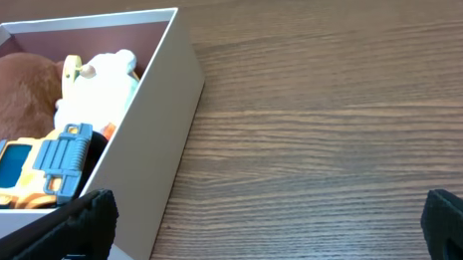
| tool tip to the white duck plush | 223 millimetres. |
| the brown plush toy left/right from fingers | Left by 214 millimetres. |
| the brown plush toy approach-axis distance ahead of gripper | 163 millimetres. |
